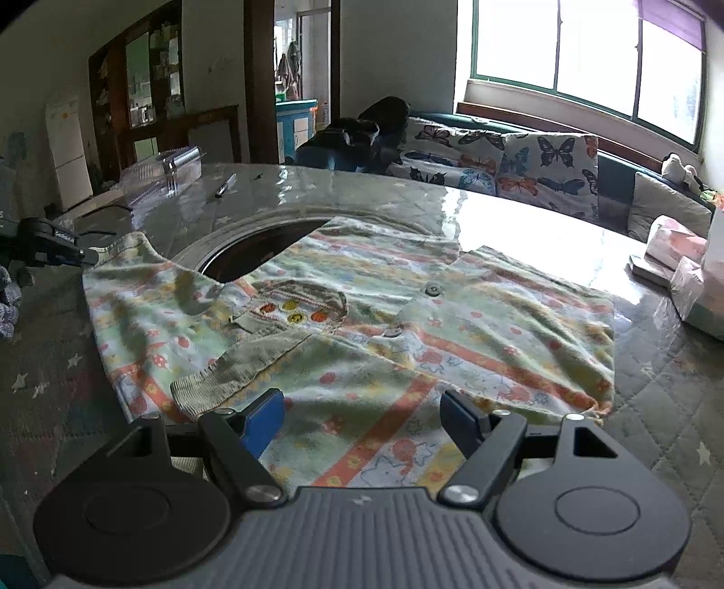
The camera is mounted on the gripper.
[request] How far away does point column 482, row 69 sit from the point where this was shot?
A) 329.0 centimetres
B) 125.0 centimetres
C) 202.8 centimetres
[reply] C
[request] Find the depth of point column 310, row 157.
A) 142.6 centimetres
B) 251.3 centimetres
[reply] A
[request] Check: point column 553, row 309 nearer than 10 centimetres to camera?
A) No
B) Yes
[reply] A
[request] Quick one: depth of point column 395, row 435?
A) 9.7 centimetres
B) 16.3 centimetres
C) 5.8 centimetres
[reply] B
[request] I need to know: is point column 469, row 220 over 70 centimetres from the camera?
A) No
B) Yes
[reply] A
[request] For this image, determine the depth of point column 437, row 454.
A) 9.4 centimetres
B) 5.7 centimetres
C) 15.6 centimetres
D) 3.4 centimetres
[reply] C
